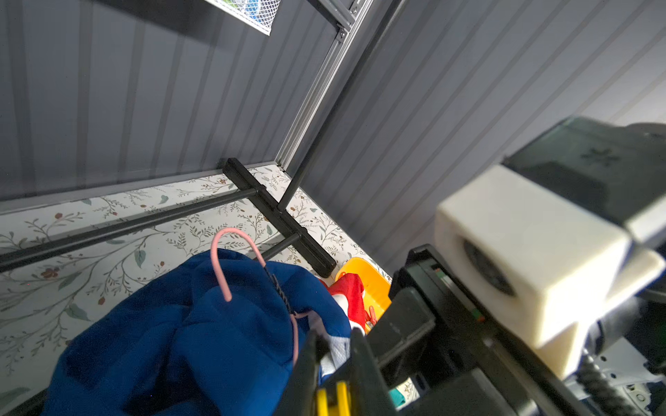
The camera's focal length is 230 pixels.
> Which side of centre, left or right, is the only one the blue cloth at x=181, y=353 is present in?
left
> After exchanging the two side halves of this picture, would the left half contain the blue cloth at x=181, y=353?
no
